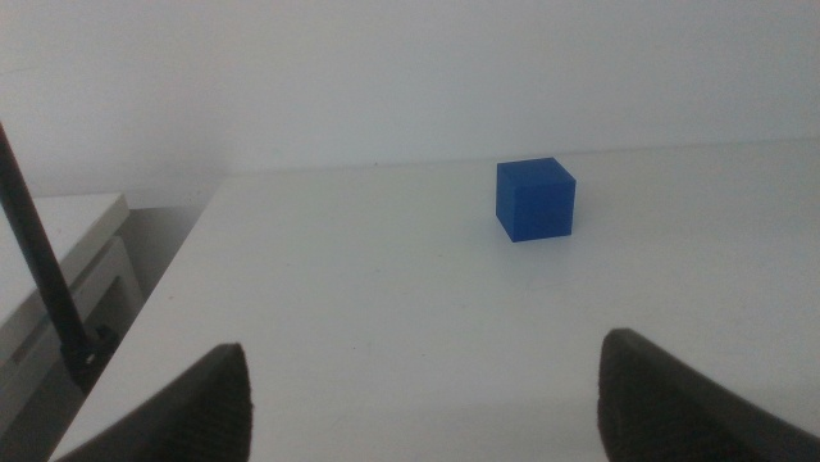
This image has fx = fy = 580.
[INFO] the blue cube at pixel (534,198) grasp width (centimetres): 6.4
[INFO] greater camera distance (the white shelf at pixel (77,244), the blue cube at pixel (534,198)): white shelf
